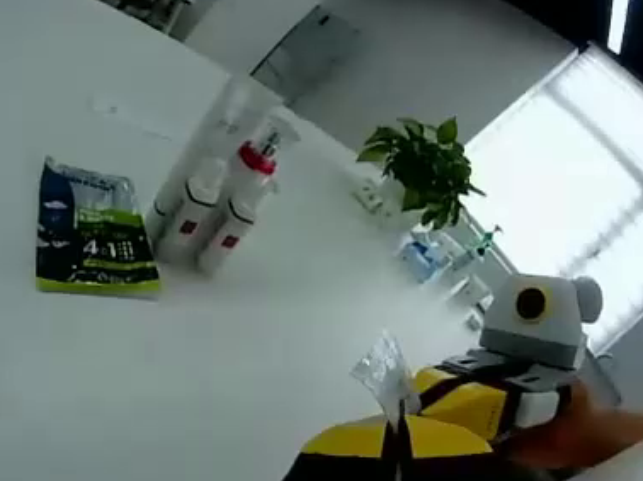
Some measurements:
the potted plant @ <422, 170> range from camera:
1.0 meters
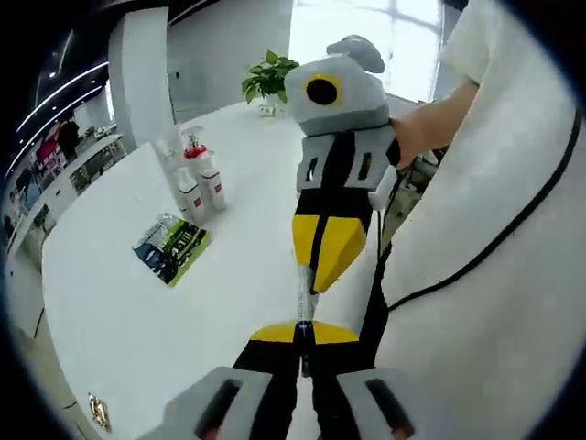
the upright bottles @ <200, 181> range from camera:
0.3 meters
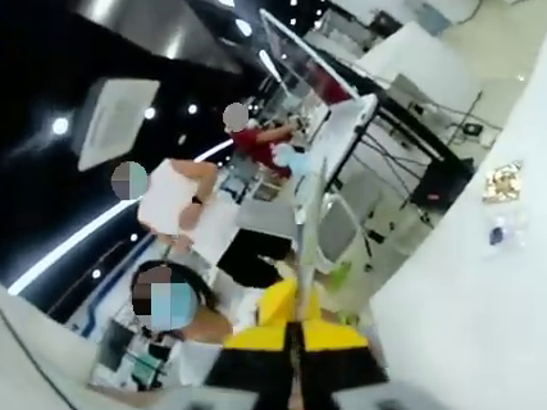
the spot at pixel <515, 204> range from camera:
0.2 meters
